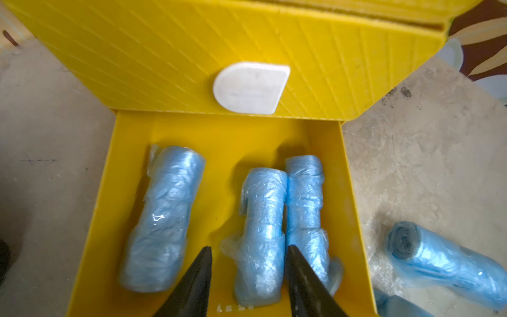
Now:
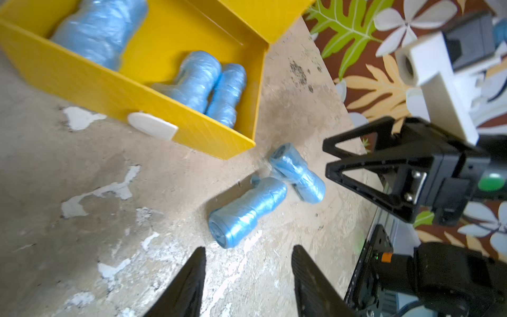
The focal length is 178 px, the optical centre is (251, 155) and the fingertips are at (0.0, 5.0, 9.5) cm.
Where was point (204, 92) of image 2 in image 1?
[276, 230]
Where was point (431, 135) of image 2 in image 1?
out of view
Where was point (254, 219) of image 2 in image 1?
out of view
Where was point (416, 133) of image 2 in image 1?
out of view
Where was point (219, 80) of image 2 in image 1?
[288, 190]
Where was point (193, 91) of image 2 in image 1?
[264, 241]
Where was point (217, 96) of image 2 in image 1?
[293, 218]
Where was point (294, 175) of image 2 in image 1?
[442, 275]
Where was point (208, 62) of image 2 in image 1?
[270, 185]
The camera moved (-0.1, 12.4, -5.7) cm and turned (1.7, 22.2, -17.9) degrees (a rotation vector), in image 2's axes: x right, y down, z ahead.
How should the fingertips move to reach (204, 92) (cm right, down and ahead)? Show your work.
Same point in image 1: (276, 230)
Lens distortion: small
Without the rotation = (276, 230) rotated by (-1.7, -22.2, 17.9) degrees = (180, 233)
Parallax in y = 233 - 92 = 141 px
Pixels from centre = 233 - 155 = 78 px
Depth = (focal length * move down - pixels from centre * move ahead) / parallax = (178 * 12.4 - 78 * (-5.7)) / 141 = (2207.2 - (-444.6)) / 141 = 2651.8 / 141 = 18.8 cm
Right of the camera: about -5.0 cm
Down from the camera: about -6.3 cm
Offset = (right, down, depth) - fingertips = (-5.0, -6.3, 18.8) - (0.0, 5.0, 9.5) = (-5.0, -11.3, 9.3) cm
Would the fingertips close on that exact spot? no
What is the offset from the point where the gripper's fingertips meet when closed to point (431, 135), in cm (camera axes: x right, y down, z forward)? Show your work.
Same point in image 1: out of view, so can't triangulate
Depth by eye: about 15.8 cm
Right of the camera = (x - centre x) * depth / focal length = (431 - 251) * 15.8 / 178 = 16.0 cm
Down from the camera = (y - centre y) * depth / focal length = (135 - 155) * 15.8 / 178 = -1.8 cm
Offset = (right, down, depth) - fingertips = (16.0, -1.8, 15.8) - (0.0, 5.0, 9.5) = (16.0, -6.8, 6.3) cm
Would the fingertips close on that exact spot? no
